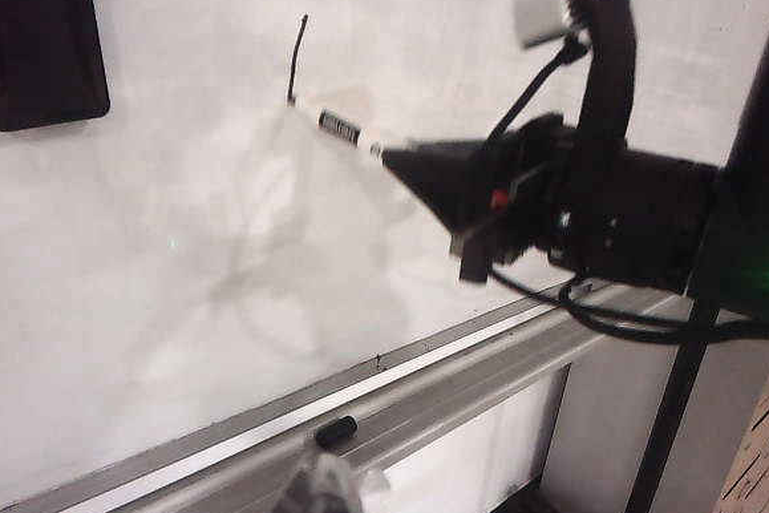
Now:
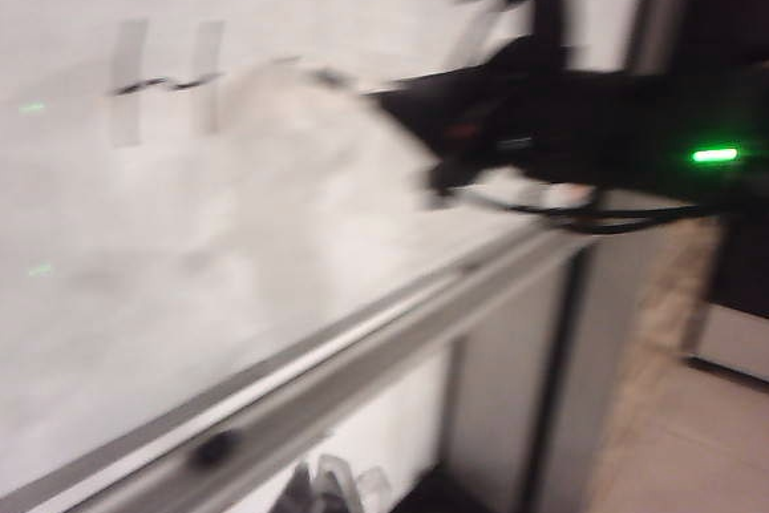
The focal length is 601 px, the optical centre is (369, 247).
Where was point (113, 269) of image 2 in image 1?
[269, 246]
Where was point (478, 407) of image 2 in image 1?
[583, 431]
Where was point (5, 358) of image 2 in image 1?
[171, 318]
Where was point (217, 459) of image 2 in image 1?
[338, 441]
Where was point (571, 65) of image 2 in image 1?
moved
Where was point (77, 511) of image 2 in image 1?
[211, 469]
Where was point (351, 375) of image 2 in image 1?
[470, 378]
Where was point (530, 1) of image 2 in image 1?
moved
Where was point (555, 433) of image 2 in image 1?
[667, 471]
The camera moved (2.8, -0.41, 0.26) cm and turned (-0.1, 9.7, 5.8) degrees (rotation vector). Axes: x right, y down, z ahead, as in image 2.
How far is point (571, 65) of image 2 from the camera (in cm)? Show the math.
In image 1: it moved, so can't triangulate
Depth by eye ≈ 30.0 cm
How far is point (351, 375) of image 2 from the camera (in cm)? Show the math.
In image 1: (470, 378)
Lens distortion: small
With the camera's turn undone = (470, 378) rotated by (0.1, -9.7, -5.8) degrees = (380, 369)
Shift in x = 380 - 351 = 29 px
Pixels from centre = 380 - 369 = 11 px
Depth = (focal length · move right - pixels from centre · move ahead) / shift = (601 · 2.8 - 11 · 0.26) / 29 = (1682.8 - 2.86) / 29 = 1679.94 / 29 = 57.9 cm
